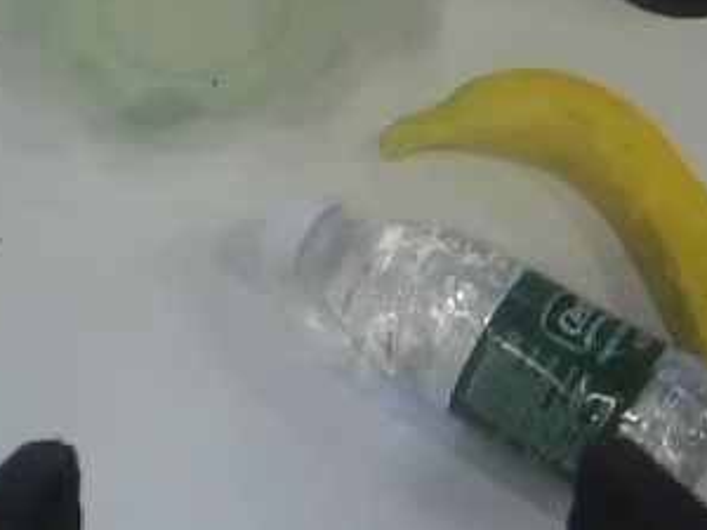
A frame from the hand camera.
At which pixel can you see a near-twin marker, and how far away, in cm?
not found
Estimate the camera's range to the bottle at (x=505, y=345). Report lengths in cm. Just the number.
39.6
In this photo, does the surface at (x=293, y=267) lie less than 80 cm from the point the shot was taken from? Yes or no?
yes
